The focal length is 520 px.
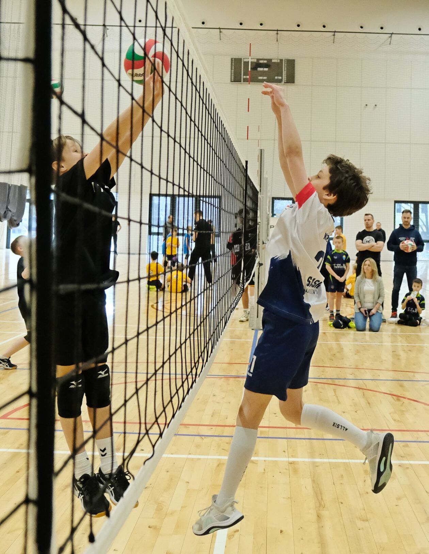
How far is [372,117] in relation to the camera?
1588cm

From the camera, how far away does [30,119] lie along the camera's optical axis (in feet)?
2.99

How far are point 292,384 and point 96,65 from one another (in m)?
15.1

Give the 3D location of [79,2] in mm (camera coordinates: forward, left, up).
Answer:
(13539, 3500, 7142)

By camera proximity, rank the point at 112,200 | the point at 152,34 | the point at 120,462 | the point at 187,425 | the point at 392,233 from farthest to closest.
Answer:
1. the point at 152,34
2. the point at 392,233
3. the point at 187,425
4. the point at 120,462
5. the point at 112,200

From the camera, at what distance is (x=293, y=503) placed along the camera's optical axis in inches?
97.0

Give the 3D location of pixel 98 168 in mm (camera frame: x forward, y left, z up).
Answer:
(1688, 374, 351)

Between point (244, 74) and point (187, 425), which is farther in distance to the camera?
point (244, 74)

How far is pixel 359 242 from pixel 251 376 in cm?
595

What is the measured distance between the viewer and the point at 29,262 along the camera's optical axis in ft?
3.08

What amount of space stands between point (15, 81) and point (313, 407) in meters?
16.1

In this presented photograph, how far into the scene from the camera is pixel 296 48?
50.2 feet

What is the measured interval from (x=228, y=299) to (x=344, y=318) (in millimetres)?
2238

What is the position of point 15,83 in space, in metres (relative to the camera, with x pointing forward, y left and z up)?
(15.70, 6.01, 5.83)

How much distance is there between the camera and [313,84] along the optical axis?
15.7 metres

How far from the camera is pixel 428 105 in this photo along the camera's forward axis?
15.9 metres

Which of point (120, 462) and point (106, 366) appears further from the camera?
point (120, 462)

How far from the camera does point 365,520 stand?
233cm

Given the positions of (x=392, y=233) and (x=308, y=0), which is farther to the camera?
(x=308, y=0)

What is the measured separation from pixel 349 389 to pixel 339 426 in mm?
2176

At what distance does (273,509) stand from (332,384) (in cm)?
216

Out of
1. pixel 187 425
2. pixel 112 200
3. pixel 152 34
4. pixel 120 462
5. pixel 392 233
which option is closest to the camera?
pixel 112 200

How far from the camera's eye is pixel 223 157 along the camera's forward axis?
492 centimetres
